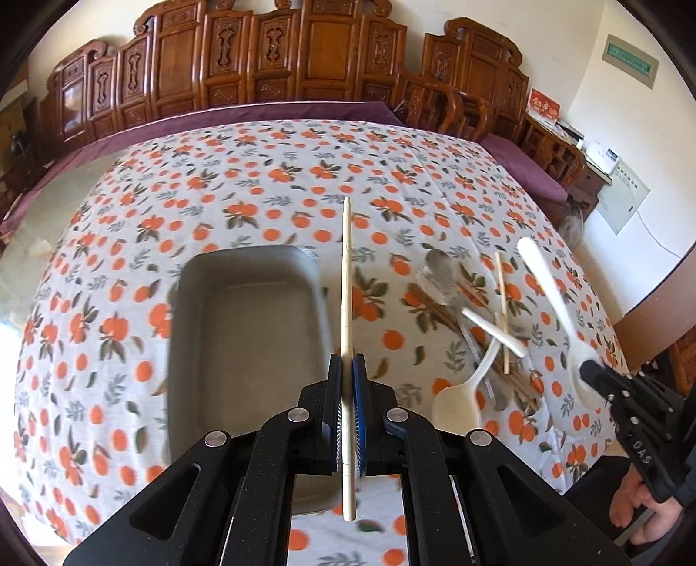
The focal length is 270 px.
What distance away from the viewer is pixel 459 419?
0.688 ft

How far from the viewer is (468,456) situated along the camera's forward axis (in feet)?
0.199

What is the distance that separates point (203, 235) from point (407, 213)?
0.933 ft

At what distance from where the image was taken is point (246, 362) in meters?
0.221

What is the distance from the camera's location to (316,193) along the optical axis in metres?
0.369

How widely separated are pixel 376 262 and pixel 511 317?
0.187 meters

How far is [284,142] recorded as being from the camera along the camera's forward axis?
0.459 metres

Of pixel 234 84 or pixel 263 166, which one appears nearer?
pixel 263 166

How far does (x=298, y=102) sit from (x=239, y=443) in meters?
1.233

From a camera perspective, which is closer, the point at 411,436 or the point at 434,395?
the point at 411,436

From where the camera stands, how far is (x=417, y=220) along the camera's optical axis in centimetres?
36.8

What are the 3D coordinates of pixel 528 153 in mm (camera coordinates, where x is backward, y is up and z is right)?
(-1118, 826, 1044)

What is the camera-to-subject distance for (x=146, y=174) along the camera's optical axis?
14.49 inches

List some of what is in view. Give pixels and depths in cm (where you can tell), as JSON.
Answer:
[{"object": "grey tray", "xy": [243, 348], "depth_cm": 22.7}, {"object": "pale wooden chopstick", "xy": [346, 278]}]

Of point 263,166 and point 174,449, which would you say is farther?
point 263,166

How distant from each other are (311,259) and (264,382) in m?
0.114

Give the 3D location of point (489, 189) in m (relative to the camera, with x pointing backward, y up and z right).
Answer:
(-0.479, 0.228, 0.303)

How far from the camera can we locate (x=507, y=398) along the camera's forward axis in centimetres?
23.4
